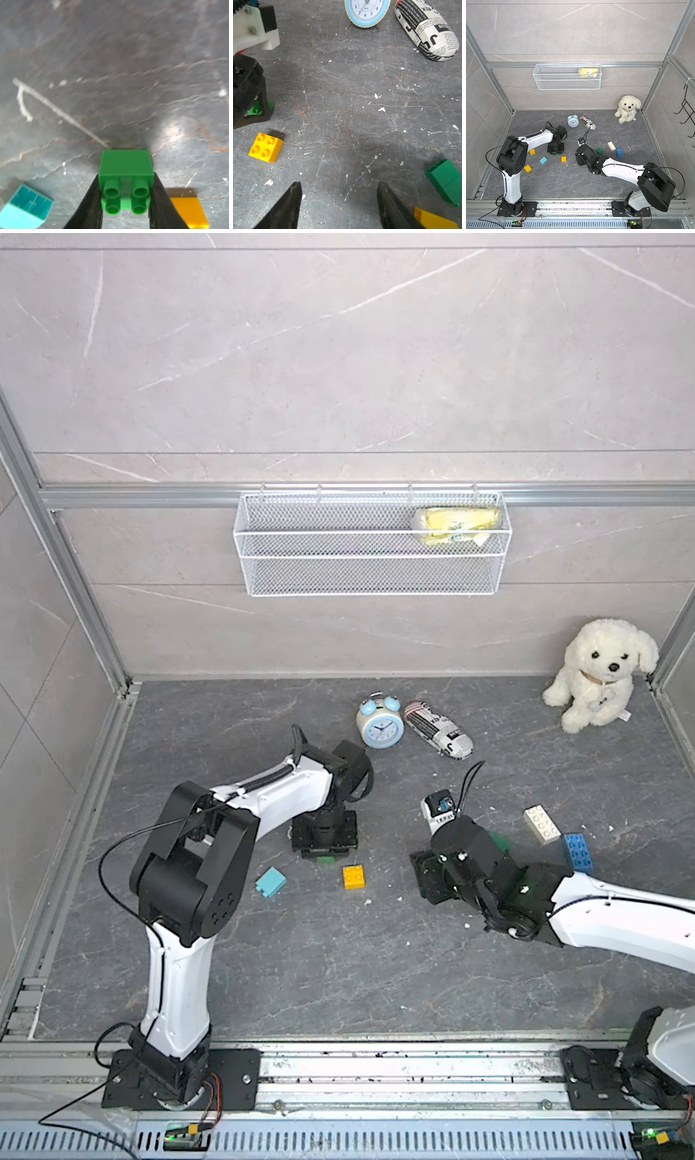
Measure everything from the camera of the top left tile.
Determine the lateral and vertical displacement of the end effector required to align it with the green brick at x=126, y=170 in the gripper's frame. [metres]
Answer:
Left by 0.000 metres / up by 0.025 metres
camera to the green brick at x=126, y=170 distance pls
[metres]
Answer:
Around 0.074 metres
